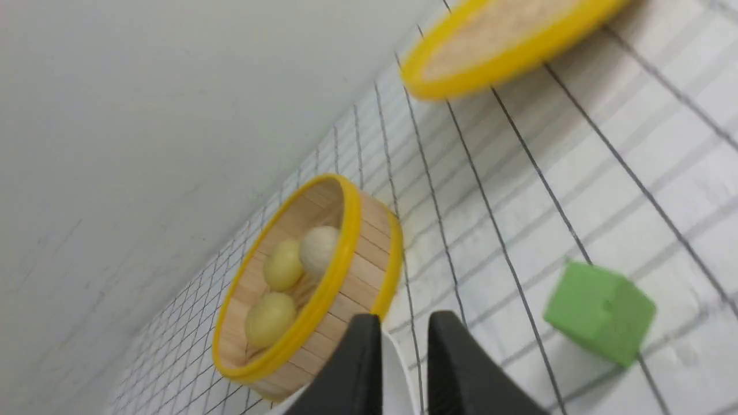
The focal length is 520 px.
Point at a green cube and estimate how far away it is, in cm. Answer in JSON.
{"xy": [601, 310], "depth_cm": 25.5}
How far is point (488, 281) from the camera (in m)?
0.379
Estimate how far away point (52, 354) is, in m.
1.147
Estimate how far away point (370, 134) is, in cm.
70.1
